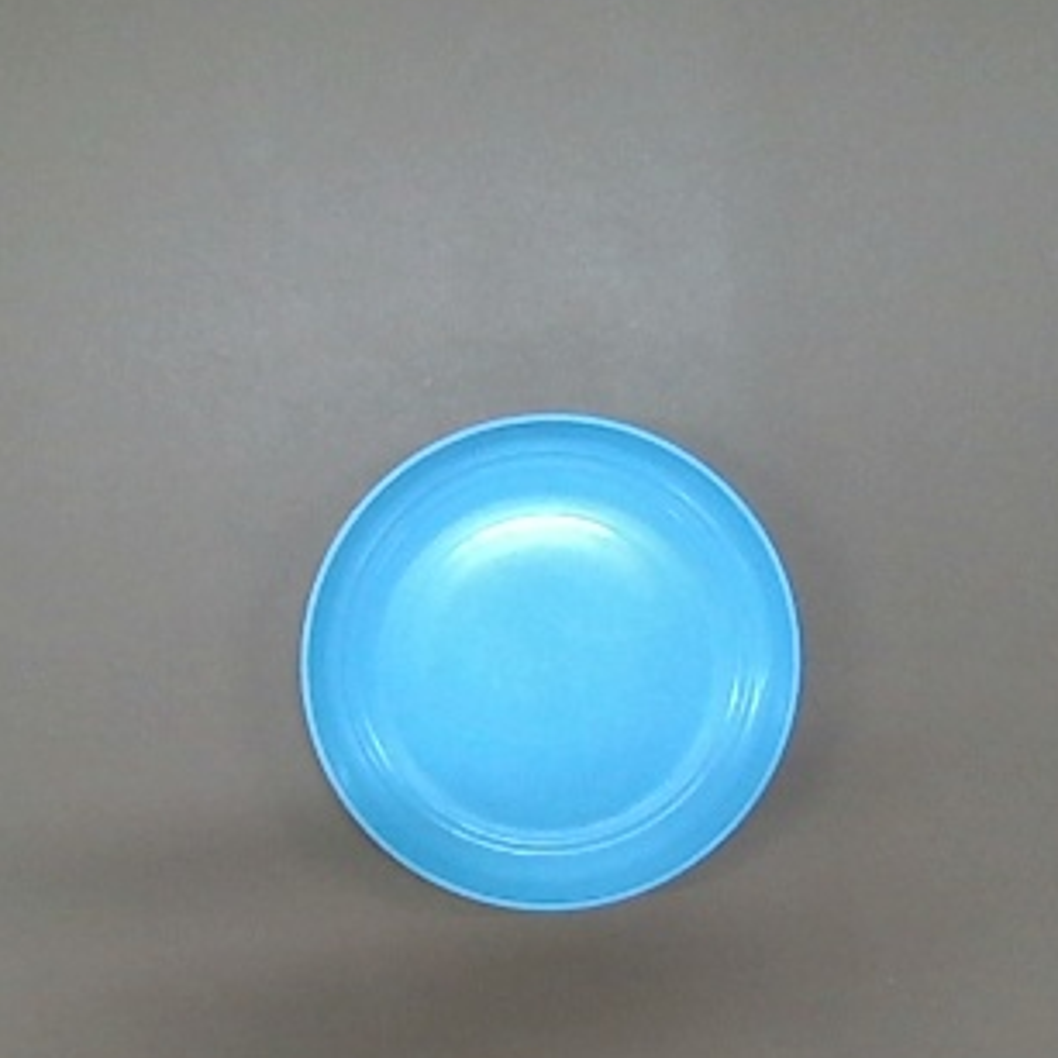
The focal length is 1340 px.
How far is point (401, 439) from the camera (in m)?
0.537
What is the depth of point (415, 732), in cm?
54.9
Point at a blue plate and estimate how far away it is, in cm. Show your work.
Pixel: (553, 628)
Opposite edges: (304, 661), (801, 661)
Apparent size = 801 - 304 = 497 px
True size ≈ 19.6 cm
Distance = focal length · true size / apparent size = 1340 · 19.6 / 497 = 52.8 cm
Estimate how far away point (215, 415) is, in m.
0.536
